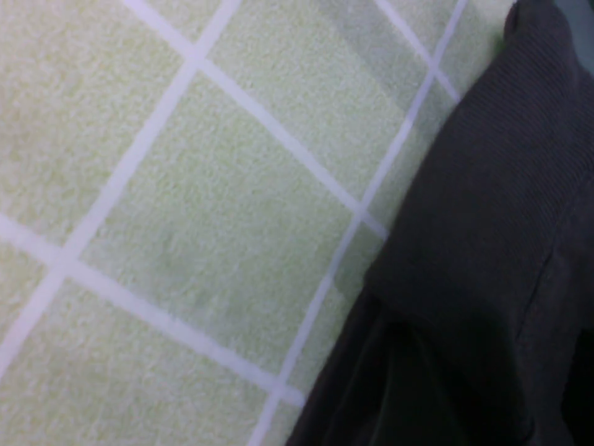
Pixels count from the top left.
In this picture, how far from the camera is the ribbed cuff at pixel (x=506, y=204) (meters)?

0.133 meters

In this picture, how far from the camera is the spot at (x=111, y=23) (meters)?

0.084 meters

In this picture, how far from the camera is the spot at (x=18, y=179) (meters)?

0.076 meters

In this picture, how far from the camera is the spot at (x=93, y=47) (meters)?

0.082 meters

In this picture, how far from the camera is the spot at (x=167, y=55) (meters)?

0.090 meters

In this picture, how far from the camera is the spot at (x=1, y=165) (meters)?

0.074 meters

